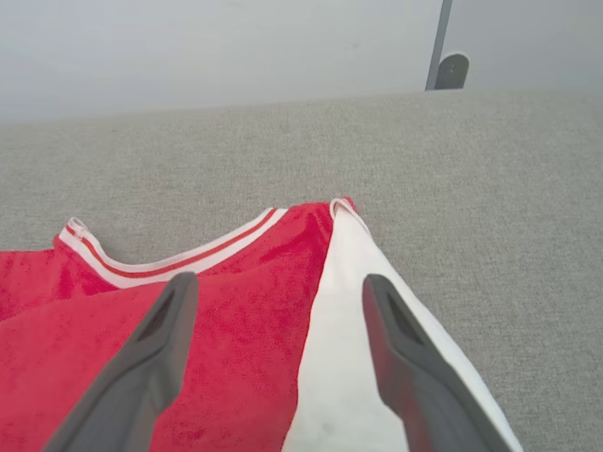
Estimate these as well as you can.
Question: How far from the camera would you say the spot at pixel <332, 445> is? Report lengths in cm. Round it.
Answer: About 19 cm

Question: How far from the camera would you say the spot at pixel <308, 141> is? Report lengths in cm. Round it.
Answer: About 35 cm

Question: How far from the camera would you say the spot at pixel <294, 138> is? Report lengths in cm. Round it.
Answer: About 35 cm

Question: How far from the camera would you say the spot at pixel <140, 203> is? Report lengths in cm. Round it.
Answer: About 30 cm

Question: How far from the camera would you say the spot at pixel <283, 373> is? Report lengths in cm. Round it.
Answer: About 19 cm

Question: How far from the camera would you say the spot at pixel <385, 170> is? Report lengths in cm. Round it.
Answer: About 32 cm

